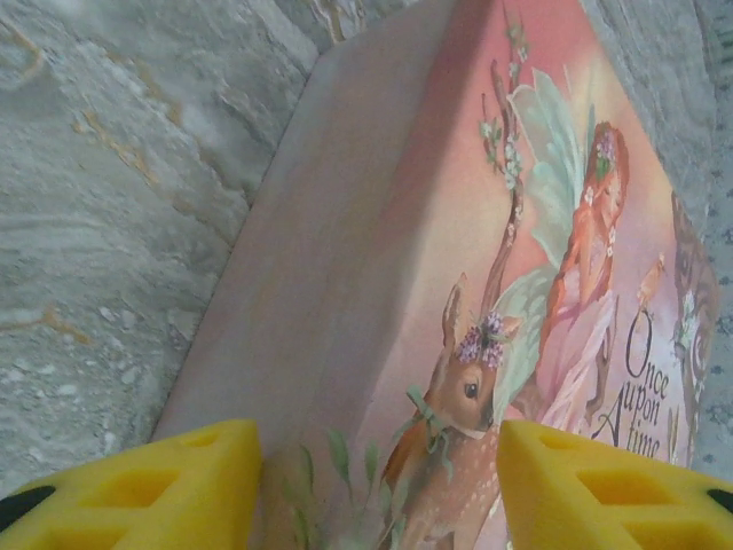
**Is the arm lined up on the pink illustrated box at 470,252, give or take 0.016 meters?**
No

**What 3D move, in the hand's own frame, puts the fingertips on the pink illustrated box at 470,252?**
0.020 meters right, then 0.034 meters up, then 0.021 meters forward

